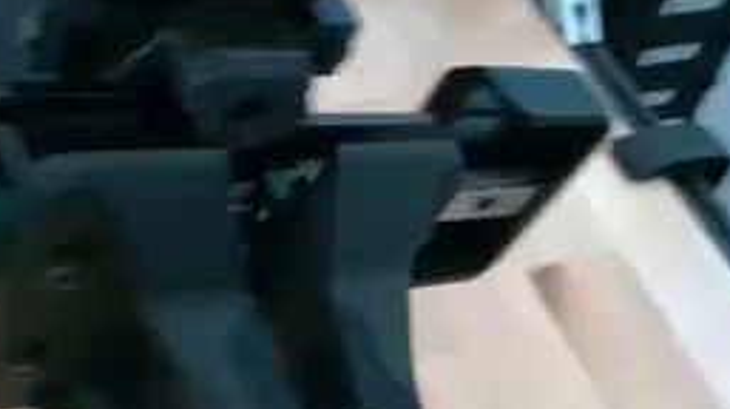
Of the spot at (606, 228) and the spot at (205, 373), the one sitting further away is the spot at (606, 228).
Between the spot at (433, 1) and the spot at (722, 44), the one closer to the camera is the spot at (433, 1).
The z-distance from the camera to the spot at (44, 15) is 14.0 centimetres.
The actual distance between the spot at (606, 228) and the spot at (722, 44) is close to 35.1 centimetres.
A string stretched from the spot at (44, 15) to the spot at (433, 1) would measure 40.9 centimetres.
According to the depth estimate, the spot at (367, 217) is 14.6 centimetres from the camera.
